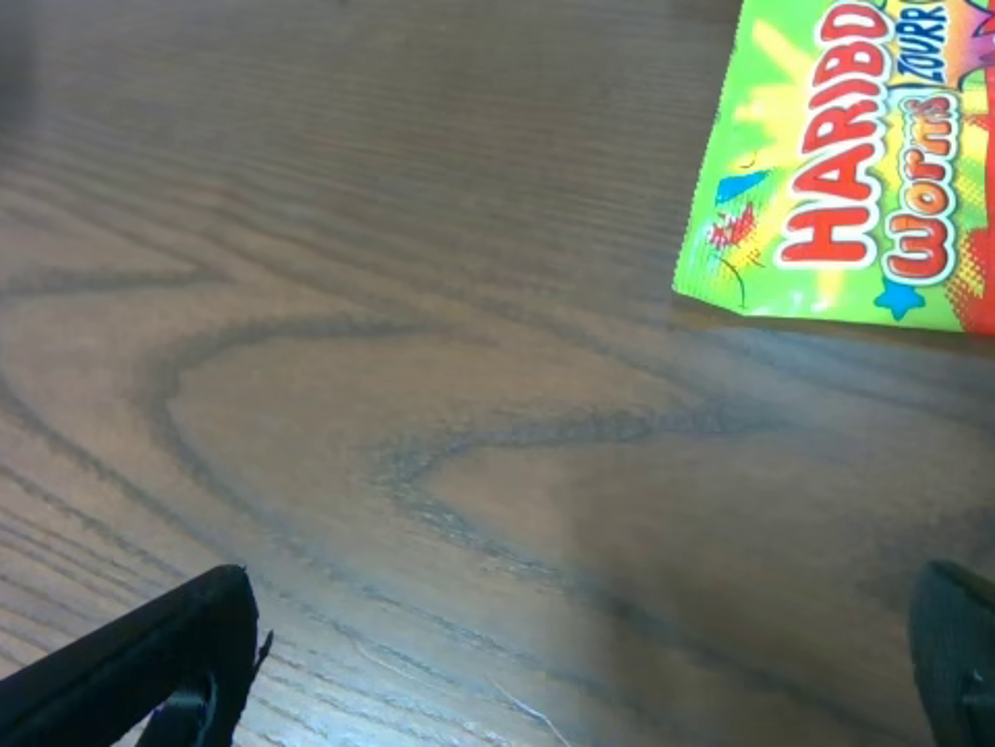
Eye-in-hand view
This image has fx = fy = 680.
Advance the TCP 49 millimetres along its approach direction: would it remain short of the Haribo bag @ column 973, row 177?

Yes

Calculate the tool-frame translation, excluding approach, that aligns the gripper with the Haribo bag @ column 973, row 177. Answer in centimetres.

Right by 11.0 centimetres and up by 4.3 centimetres

